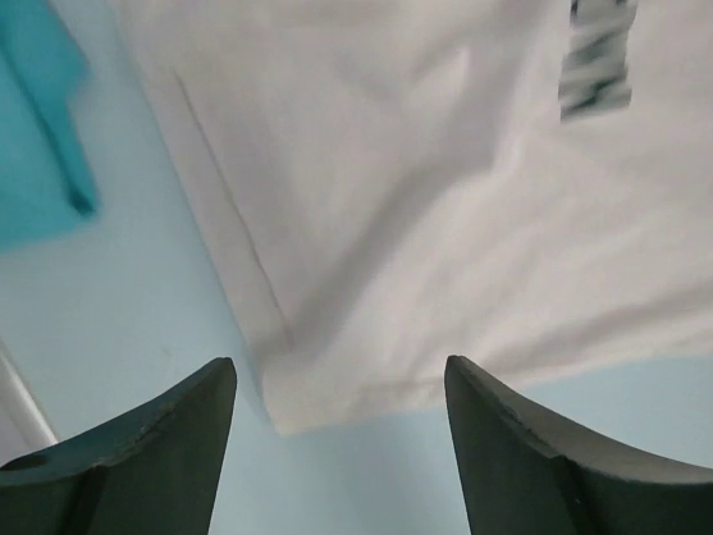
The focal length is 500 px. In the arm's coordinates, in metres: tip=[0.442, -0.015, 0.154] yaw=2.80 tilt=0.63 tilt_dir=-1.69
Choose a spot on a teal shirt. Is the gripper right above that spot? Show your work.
Teal shirt: pixel (10, 178)
Spot straight below the gripper: (378, 276)
Offset right in the picture ~ -0.189 m
Offset up in the picture ~ 0.054 m
Picture right, in the arm's axes = (cos(yaw), sin(yaw)) = (cos(2.80), sin(2.80)) = (-0.942, 0.335)
Picture up, in the arm's axes = (-sin(yaw), cos(yaw)) = (-0.335, -0.942)
Move = offset right * picture right + offset up * picture up = -0.189 * (-0.942, 0.335) + 0.054 * (-0.335, -0.942) = (0.160, -0.114) m
Target = tip + move = (0.442, -0.015) + (0.160, -0.114) = (0.602, -0.129) m
Distance to move = sqrt(0.160**2 + (-0.114)**2) = 0.196 m
Lined up (within 0.02 m)? 0.196 >= 0.02, so no
